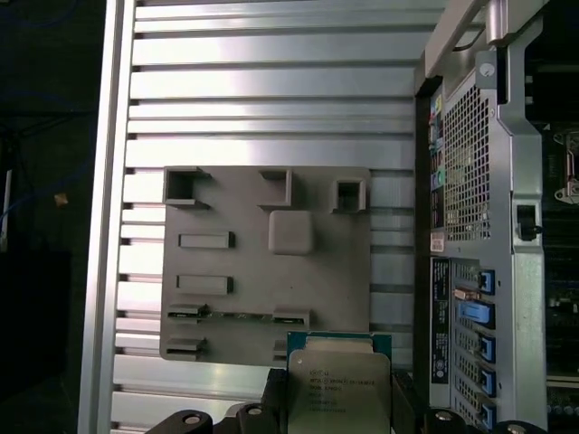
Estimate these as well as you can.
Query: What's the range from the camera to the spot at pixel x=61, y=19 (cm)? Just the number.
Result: 134.5
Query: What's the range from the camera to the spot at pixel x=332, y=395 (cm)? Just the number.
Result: 13.7
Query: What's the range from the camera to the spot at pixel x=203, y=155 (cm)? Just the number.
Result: 39.3
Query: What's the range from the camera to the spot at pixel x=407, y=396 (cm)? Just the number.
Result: 11.7
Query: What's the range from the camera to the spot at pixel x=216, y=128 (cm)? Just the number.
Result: 39.4
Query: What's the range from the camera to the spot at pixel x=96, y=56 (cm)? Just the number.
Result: 132.0
